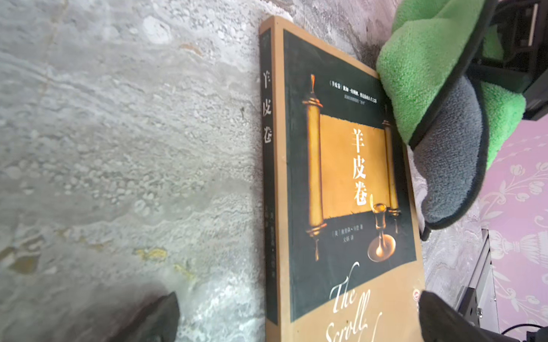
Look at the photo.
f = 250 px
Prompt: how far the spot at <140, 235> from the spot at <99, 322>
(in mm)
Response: 27 millimetres

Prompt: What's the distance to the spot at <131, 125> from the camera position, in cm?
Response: 9.8 centimetres

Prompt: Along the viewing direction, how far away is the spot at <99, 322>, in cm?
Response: 9.0 centimetres

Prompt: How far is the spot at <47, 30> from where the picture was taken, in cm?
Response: 8.5 centimetres

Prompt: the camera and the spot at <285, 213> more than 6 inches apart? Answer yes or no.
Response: No

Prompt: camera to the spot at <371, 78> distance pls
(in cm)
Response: 17.9 centimetres

